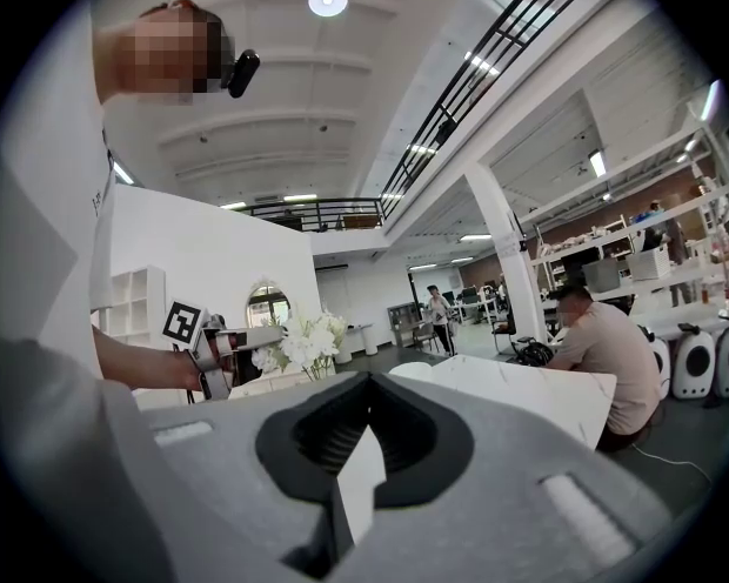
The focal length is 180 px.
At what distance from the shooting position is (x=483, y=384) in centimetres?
51.5

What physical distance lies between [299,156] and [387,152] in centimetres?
301.6

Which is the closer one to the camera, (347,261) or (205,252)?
(205,252)

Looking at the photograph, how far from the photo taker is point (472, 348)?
11.492 ft

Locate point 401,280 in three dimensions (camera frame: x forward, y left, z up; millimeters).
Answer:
(5085, -1078, 324)

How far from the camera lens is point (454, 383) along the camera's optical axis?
0.60 m

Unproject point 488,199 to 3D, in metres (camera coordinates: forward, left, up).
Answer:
(1.492, -1.290, 0.956)

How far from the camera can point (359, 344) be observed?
4593 millimetres

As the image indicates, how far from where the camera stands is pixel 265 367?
0.26 m

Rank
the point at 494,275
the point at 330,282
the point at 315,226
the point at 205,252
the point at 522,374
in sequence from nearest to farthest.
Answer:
1. the point at 522,374
2. the point at 205,252
3. the point at 315,226
4. the point at 330,282
5. the point at 494,275

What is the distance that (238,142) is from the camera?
11.519ft

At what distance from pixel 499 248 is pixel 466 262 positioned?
5.45 m

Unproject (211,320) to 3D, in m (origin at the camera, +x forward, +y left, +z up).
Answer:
(0.235, 0.248, -0.048)

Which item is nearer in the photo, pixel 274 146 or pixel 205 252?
pixel 205 252

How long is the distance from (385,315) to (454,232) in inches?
113.71

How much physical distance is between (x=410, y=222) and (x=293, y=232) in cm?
199.1

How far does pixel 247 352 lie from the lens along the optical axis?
0.854ft

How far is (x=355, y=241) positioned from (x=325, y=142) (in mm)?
3804

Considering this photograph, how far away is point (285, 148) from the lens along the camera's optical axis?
425.7 cm

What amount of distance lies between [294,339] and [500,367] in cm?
76.0

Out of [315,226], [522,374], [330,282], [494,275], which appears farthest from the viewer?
[494,275]

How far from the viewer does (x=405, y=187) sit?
327.6 cm

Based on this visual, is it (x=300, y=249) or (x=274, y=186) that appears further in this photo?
(x=274, y=186)
